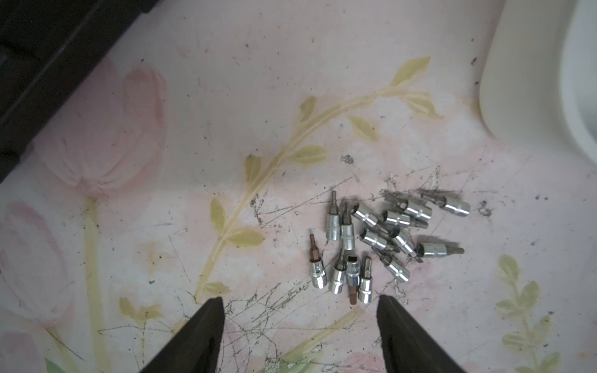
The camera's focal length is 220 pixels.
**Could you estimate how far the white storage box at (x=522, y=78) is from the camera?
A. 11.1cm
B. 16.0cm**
A

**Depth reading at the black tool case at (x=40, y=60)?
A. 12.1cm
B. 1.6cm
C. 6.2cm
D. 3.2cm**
A

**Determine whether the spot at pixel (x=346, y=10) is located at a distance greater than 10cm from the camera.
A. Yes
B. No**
A

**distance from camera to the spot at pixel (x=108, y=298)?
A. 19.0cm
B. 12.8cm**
A

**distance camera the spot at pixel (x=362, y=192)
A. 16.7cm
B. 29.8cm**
A

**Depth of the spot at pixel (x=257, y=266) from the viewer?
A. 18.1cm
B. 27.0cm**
A

